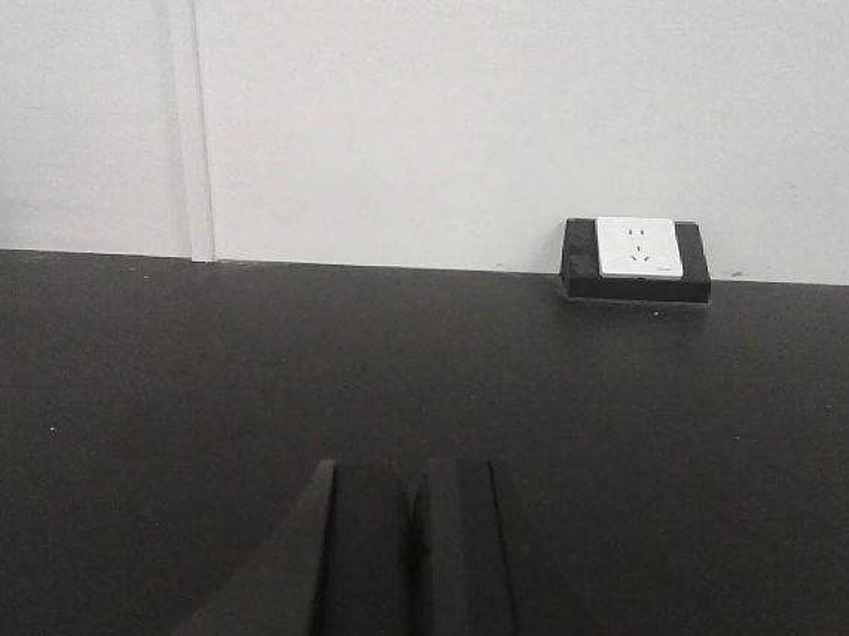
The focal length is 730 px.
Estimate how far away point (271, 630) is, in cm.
7.5
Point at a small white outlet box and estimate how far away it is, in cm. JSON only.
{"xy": [635, 245], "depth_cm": 79.3}
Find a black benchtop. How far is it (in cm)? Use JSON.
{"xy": [705, 459], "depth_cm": 48.2}
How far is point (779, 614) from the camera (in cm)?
35.3
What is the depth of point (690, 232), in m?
0.809
